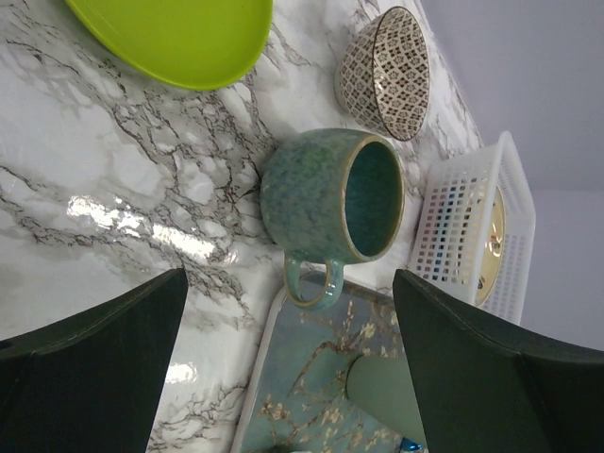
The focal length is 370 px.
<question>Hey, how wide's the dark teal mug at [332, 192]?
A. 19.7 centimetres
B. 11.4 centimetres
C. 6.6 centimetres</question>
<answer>B.</answer>
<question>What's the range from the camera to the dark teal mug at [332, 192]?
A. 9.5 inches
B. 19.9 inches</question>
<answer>A.</answer>
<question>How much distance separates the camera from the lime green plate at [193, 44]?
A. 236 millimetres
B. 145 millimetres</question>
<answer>A.</answer>
